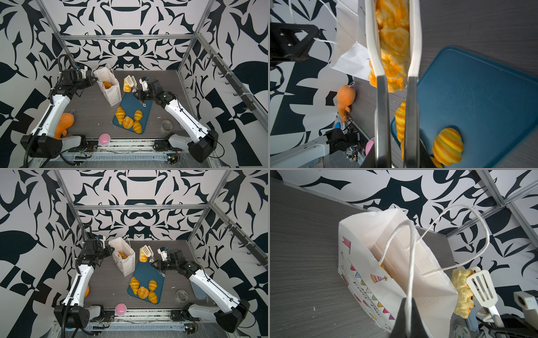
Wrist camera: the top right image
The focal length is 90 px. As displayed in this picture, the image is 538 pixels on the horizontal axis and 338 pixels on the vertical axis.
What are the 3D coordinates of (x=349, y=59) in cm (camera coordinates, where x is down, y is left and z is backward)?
(-5.0, 10.1, -19.7)

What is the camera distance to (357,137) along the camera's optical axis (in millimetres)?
487

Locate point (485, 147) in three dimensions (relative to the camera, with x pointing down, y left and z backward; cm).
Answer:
(14.1, -21.2, -22.7)

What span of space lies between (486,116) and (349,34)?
0.434 meters

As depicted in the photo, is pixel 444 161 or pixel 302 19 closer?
pixel 444 161

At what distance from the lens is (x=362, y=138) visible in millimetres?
488

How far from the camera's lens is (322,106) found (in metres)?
0.630

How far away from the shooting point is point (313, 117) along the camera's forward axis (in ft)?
1.983

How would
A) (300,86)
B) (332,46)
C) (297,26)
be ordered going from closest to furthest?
(297,26) < (300,86) < (332,46)

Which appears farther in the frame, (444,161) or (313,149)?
(313,149)

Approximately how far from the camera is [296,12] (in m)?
0.456

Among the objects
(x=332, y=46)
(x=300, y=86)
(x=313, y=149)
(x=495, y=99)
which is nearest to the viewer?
(x=495, y=99)

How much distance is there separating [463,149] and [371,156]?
26.8cm

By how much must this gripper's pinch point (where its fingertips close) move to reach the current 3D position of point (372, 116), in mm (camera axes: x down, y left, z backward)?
(102, 130, -389)

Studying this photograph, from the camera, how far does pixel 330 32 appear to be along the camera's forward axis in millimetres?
571

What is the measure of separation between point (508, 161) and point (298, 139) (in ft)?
3.096

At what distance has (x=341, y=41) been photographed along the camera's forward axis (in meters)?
0.256

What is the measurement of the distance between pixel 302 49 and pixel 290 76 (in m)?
0.432

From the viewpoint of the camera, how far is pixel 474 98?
255 millimetres

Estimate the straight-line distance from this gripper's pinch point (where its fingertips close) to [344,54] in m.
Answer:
0.169

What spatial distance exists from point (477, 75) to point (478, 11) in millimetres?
199

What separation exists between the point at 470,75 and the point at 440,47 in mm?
138

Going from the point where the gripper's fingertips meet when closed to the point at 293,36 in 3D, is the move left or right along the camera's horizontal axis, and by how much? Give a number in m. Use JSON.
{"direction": "left", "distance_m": 0.244}

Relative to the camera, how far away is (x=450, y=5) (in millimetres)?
354

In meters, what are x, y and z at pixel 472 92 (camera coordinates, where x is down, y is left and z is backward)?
(0.019, -0.209, -0.260)

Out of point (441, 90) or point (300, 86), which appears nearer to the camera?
point (441, 90)

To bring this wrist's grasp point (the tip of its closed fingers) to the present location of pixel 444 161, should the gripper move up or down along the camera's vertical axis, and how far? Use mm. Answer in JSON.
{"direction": "down", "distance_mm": 129}
